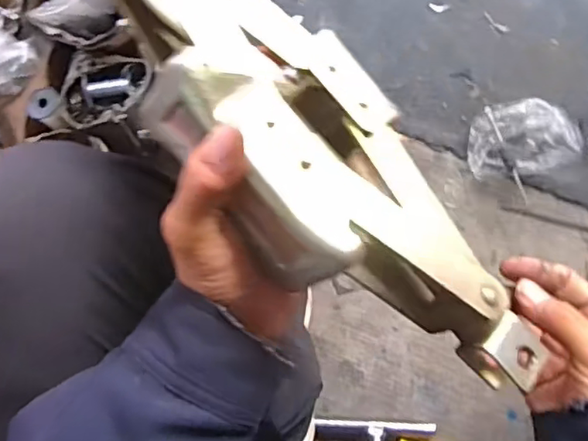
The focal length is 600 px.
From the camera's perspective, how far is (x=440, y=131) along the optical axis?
732 millimetres

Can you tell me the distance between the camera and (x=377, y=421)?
0.713 metres

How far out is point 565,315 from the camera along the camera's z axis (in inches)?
14.70

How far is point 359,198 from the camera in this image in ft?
0.968

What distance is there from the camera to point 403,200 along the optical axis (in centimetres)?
31.7

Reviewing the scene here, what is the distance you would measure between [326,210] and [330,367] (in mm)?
481

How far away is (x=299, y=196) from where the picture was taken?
27.7 cm

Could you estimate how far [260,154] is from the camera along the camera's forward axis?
0.275 m

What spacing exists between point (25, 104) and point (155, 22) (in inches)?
16.38

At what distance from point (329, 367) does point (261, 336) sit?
422 mm

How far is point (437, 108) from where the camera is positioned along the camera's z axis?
2.397 feet

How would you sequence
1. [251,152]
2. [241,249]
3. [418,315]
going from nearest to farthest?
[251,152] < [241,249] < [418,315]

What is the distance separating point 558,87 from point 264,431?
549mm

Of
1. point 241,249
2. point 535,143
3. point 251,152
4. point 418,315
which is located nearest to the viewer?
point 251,152

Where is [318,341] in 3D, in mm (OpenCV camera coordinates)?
(27, 143, 722)

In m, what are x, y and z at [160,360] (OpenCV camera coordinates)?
(-0.067, 0.070, 0.298)

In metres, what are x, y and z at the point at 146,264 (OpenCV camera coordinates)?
(-0.083, 0.025, 0.333)

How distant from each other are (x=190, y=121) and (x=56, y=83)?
0.455m

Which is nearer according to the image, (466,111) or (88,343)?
(88,343)

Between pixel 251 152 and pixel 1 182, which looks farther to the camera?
pixel 1 182

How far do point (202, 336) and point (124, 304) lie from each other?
0.057 meters

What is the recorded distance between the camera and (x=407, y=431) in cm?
71.3

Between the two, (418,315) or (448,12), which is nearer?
(418,315)
